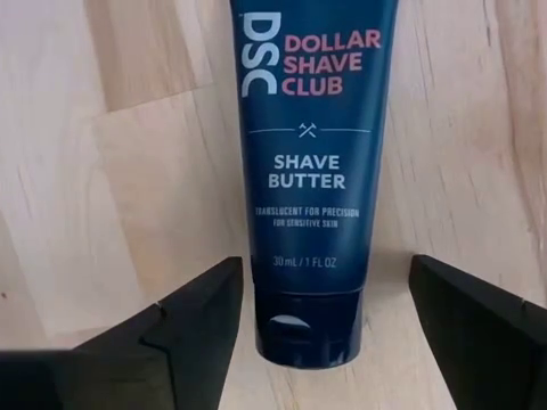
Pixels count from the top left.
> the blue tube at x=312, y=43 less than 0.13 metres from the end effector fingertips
yes
